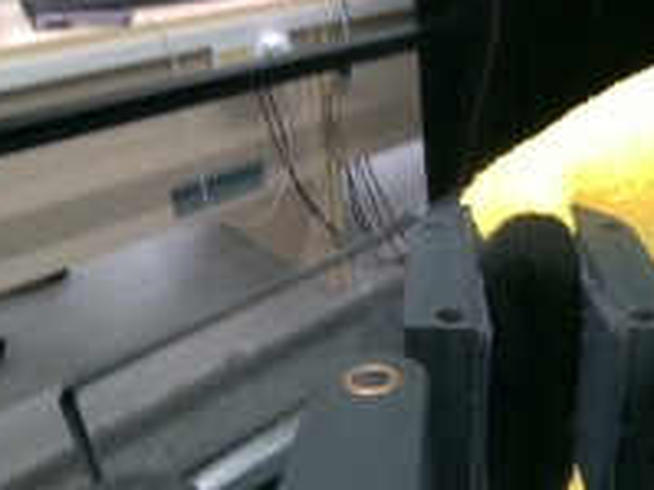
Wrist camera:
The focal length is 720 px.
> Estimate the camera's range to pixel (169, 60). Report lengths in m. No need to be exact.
About 1.36 meters from the camera.
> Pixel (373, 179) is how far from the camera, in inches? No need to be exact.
It's 77 inches away.
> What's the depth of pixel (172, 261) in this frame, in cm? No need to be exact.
I'd estimate 205 centimeters.
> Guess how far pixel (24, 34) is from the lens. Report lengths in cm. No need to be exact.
It's roughly 129 centimeters from the lens.
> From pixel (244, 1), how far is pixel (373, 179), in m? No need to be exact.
It's about 0.64 meters.
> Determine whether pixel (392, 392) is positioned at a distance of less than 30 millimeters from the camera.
No.
